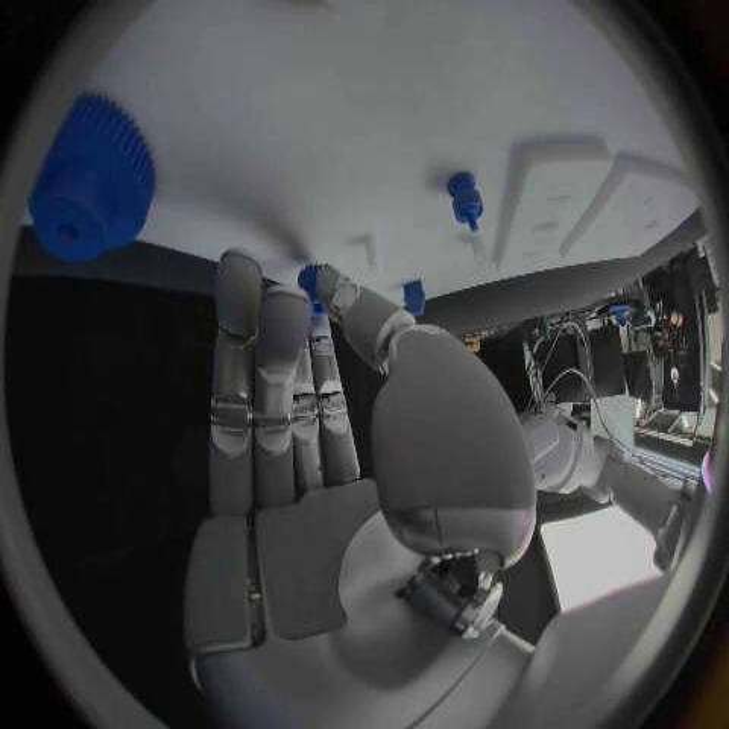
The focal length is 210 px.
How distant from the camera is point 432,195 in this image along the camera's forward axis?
0.280ft

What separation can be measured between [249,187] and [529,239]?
0.586 feet

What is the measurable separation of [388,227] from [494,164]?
0.064 metres

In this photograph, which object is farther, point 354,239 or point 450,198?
point 354,239

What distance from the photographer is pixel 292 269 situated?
0.137 meters

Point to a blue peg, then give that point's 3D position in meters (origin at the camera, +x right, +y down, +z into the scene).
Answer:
(462, 196), at (0.046, -0.060, 0.073)

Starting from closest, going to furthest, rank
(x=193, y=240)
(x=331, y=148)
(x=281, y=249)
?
(x=331, y=148) → (x=193, y=240) → (x=281, y=249)

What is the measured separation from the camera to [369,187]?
0.080 metres

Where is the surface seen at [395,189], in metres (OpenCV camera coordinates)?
(0.017, -0.066, 0.082)

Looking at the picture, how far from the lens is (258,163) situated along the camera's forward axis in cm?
5.7

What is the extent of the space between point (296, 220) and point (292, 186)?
0.022m

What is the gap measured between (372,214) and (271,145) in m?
0.061

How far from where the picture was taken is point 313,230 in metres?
0.103

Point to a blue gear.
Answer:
[91,173]

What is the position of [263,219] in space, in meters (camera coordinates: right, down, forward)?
(-0.047, -0.058, 0.086)

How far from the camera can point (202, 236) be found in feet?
0.268

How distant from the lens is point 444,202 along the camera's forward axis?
0.090 meters

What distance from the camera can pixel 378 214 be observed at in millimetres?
98

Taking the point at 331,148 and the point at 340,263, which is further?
the point at 340,263
